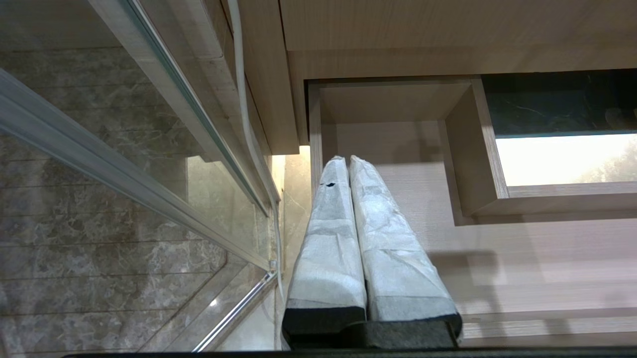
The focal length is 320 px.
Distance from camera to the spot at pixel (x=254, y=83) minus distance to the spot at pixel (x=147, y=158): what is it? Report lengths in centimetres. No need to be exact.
21 cm, approximately.

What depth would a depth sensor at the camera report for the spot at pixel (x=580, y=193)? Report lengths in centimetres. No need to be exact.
45 cm from the camera.

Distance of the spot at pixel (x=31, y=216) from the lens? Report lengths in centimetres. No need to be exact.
It's roughly 82 cm from the lens.

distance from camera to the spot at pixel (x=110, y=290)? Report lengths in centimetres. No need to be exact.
75 cm or so.

